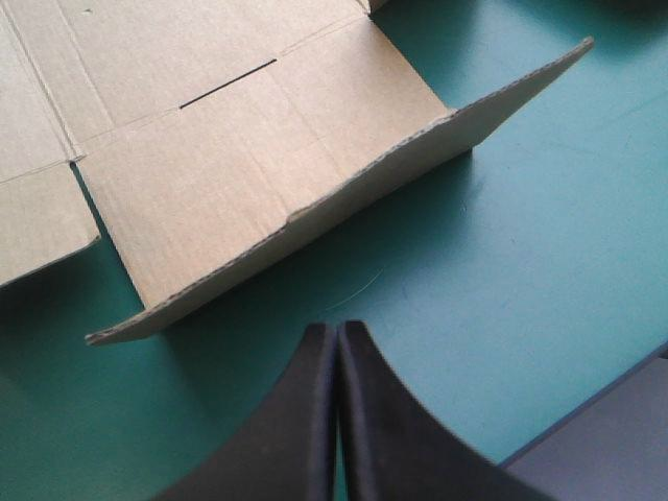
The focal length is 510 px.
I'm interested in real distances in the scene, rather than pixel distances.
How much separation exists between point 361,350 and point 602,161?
0.209m

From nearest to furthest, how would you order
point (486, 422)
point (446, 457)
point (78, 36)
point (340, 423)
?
1. point (446, 457)
2. point (340, 423)
3. point (486, 422)
4. point (78, 36)

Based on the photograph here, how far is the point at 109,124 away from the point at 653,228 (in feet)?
0.895

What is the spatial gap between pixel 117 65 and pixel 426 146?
191 mm

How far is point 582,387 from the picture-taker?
215mm

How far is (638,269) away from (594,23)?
14.3 cm

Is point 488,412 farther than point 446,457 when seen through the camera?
Yes

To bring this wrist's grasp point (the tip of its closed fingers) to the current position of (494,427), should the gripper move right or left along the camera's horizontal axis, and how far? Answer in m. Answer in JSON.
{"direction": "right", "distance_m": 0.065}

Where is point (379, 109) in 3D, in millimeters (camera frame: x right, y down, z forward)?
(26, -61, 271)

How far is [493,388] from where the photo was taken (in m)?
0.216

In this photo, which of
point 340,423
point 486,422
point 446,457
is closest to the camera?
point 446,457

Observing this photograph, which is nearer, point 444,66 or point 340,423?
point 340,423

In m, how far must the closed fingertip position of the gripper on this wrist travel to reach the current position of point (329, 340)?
0.018

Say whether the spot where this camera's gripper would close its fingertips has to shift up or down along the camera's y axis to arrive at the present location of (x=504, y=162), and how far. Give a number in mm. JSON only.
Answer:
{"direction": "up", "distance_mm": 63}

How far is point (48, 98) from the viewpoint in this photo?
0.280 m

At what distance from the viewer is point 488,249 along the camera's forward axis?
0.786ft

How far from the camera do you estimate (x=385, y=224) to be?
0.808 feet

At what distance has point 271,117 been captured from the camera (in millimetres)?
271

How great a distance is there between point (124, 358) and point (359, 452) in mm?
185

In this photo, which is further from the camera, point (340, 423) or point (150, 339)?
point (150, 339)

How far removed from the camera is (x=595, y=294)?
0.230 m

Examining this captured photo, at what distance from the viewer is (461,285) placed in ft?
0.767

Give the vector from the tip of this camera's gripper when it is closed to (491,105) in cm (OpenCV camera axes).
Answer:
(5.4, -7.3, 6.0)

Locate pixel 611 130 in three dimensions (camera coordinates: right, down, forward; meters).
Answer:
(0.141, -0.047, 0.262)

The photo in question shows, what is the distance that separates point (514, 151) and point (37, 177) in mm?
236

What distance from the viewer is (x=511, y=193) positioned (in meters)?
0.250

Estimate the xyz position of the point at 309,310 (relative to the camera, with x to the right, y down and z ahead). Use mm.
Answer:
(-9, 39, 232)
